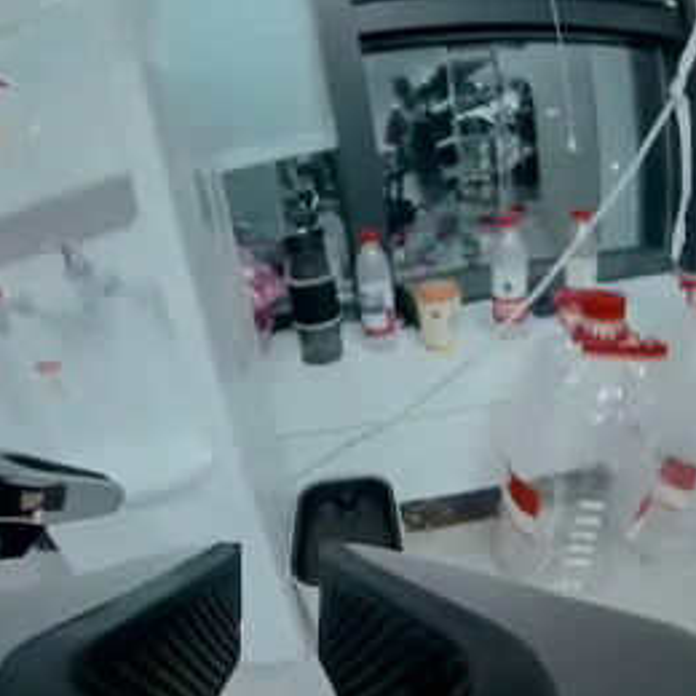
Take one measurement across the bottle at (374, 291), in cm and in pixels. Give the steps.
Real span ≈ 22.5 cm
Endpoints: (369, 228), (379, 348)
Span in the image = sqrt((379 - 369)^2 + (348 - 228)^2) = 120 px
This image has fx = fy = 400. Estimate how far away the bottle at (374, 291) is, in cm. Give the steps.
Distance = focal length * real span / span in the image = 400 * 22.5 / 120 = 75.0 cm
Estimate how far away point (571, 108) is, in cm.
91.3
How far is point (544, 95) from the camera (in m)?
0.900
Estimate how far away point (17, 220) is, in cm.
32.9
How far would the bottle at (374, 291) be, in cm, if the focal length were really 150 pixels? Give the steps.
Distance = focal length * real span / span in the image = 150 * 22.5 / 120 = 28.1 cm
